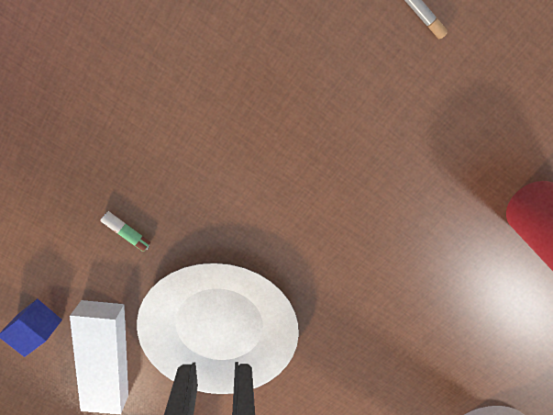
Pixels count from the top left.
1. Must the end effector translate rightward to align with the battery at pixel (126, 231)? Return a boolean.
False
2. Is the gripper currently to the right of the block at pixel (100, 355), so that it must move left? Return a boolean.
True
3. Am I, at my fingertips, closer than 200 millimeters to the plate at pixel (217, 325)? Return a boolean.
False
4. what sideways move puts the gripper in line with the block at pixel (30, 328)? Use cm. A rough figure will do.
Left by 19 centimeters.
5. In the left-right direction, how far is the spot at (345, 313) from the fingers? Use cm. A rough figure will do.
Right by 10 centimeters.
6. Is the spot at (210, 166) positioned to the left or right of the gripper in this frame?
Left.
